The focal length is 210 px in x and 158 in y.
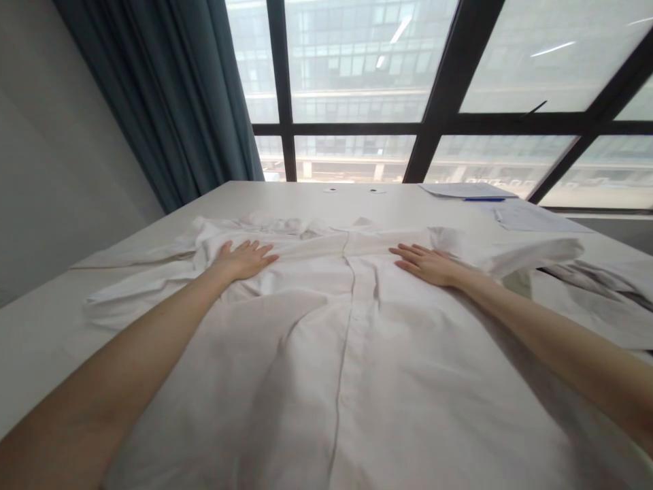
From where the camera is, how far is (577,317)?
0.327 m

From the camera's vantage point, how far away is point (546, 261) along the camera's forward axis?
37.5cm

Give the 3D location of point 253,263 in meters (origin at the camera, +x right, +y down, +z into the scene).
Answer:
(-0.134, 0.044, 0.378)

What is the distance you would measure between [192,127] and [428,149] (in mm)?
1266

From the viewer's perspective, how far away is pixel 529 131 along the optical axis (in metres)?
1.269

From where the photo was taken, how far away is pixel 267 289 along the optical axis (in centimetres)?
32.8

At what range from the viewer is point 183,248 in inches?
17.73

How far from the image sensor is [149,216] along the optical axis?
4.248 ft

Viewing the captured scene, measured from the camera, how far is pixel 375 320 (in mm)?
302

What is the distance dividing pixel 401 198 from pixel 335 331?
0.691m

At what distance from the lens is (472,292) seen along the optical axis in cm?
33.9

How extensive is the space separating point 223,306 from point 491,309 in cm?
37.3

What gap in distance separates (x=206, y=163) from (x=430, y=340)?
4.771 ft

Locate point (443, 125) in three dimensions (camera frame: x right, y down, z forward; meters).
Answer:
(0.618, -0.842, 1.170)

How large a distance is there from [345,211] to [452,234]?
0.303 metres

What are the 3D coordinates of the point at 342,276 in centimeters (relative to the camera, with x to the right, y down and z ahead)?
(2.5, 7.4, 37.5)

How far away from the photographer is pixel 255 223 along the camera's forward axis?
0.582 metres
